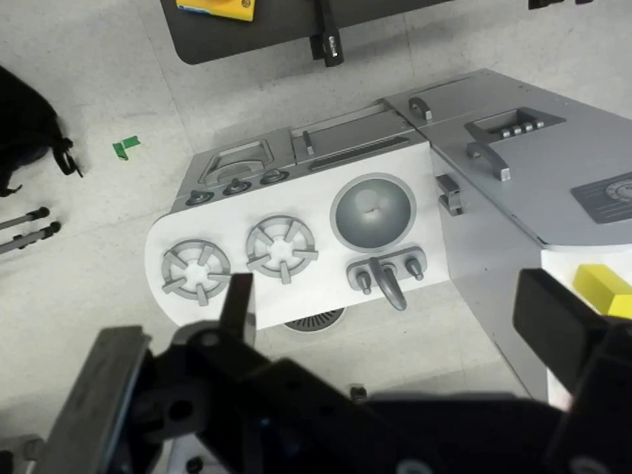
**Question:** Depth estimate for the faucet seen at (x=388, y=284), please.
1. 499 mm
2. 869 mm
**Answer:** 2. 869 mm

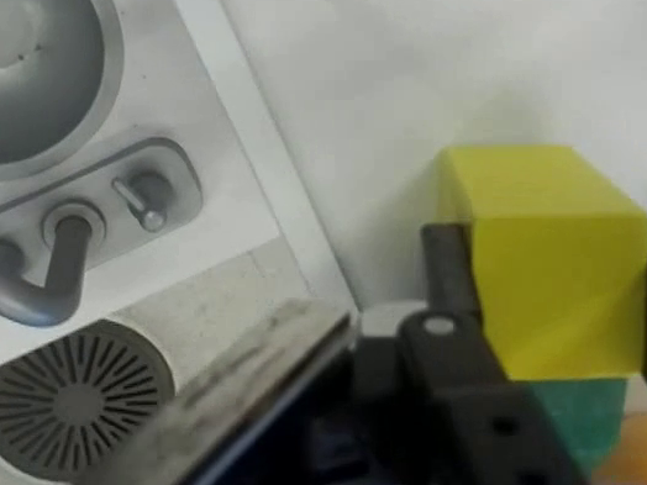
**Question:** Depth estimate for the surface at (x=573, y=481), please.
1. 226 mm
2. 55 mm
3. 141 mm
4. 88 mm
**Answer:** 4. 88 mm

